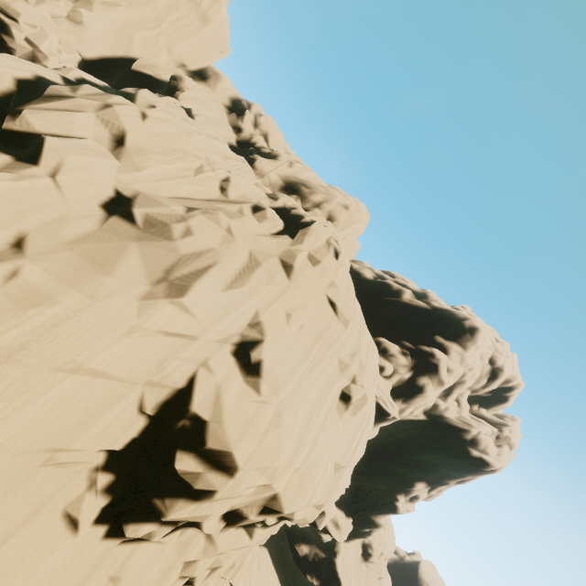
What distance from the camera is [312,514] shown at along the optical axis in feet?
38.1

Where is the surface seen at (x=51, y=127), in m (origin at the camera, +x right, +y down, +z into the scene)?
(-7.90, -5.41, 9.59)

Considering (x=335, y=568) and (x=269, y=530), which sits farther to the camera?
(x=335, y=568)

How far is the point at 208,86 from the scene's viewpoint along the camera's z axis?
28.8 meters

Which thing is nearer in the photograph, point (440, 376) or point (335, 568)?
point (440, 376)

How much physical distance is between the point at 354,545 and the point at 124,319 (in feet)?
166

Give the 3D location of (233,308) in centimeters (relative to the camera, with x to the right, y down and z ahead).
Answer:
(-180, 45, 879)

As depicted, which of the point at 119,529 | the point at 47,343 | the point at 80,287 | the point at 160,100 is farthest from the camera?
the point at 160,100

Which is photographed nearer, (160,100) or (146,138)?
(146,138)

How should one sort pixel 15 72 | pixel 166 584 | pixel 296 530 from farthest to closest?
1. pixel 296 530
2. pixel 15 72
3. pixel 166 584

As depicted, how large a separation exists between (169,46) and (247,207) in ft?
78.2

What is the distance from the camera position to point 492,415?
121 ft

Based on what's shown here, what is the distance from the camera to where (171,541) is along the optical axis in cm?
945

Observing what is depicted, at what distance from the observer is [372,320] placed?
1134 inches

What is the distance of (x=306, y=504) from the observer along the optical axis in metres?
10.6

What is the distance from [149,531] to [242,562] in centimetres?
585

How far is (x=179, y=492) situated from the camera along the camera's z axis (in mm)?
8523

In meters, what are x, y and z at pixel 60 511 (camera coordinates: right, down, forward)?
(-5.94, 5.58, 7.49)

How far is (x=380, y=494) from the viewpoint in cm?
3706

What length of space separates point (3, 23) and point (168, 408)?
81.8 feet

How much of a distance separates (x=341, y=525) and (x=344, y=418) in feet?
99.3

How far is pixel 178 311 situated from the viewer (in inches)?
302

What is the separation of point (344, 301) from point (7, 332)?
10.7m
